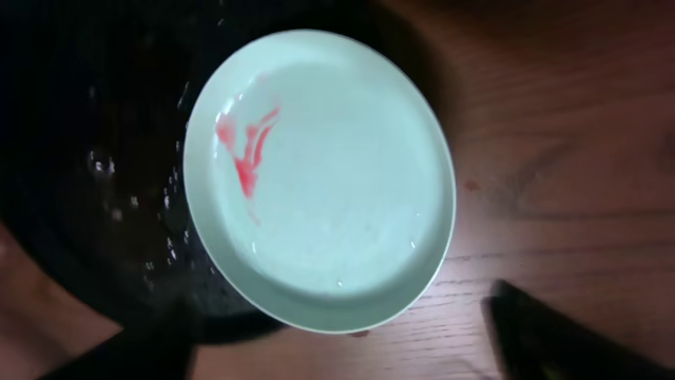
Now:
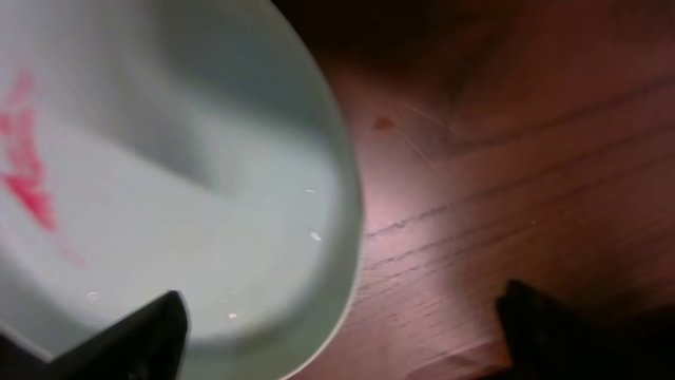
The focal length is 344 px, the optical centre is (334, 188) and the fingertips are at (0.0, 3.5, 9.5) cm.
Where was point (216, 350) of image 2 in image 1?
[321, 303]
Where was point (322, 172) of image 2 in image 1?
[428, 206]
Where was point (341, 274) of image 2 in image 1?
[423, 272]
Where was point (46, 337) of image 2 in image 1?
[223, 264]
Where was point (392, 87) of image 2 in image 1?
[485, 164]
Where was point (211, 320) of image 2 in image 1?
[325, 282]
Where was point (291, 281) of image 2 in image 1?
[385, 270]
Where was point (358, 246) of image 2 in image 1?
[441, 257]
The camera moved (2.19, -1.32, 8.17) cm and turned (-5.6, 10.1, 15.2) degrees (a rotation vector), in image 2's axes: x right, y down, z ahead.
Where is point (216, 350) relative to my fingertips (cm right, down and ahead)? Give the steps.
In image 1: (321, 303)
Lens distortion: small
With the camera's turn undone = (321, 303) rotated by (5.6, -10.1, -15.2) degrees = (287, 276)
Disparity in y = 276 - 350 = -74 px
Pixels from centre = 276 - 188 = 88 px
Depth = (focal length * move down - pixels from centre * move ahead) / disparity = (344 * (-1.32) - 88 * 8.17) / (-74) = (-454.08 - 718.96) / (-74) = -1173.04 / (-74) = 15.9 cm
Right of the camera = (x - centre x) * depth / focal length = (216 - 334) * 15.9 / 344 = -5.5 cm
Down from the camera = (y - centre y) * depth / focal length = (350 - 188) * 15.9 / 344 = 7.5 cm
Offset = (right, down, depth) - fingertips = (-5.5, 7.5, 15.9) - (0.0, 3.5, 9.5) = (-5.5, 4.0, 6.4) cm
Between the fingers? no
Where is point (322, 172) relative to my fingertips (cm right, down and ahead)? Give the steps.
In image 1: (428, 206)
Lens distortion: small
With the camera's turn undone = (428, 206) rotated by (5.6, -10.1, -15.2) degrees = (363, 156)
Disparity in x = 363 - 322 = 41 px
Pixels from centre = 363 - 334 = 29 px
Depth = (focal length * move right - pixels from centre * move ahead) / disparity = (344 * 2.19 - 29 * 8.17) / 41 = (753.36 - 236.93) / 41 = 516.43 / 41 = 12.6 cm
Right of the camera = (x - centre x) * depth / focal length = (322 - 334) * 12.6 / 344 = -0.4 cm
Down from the camera = (y - centre y) * depth / focal length = (172 - 188) * 12.6 / 344 = -0.6 cm
Offset = (right, down, depth) - fingertips = (-0.4, -0.6, 12.6) - (0.0, 3.5, 9.5) = (-0.4, -4.1, 3.1) cm
Between the fingers? no
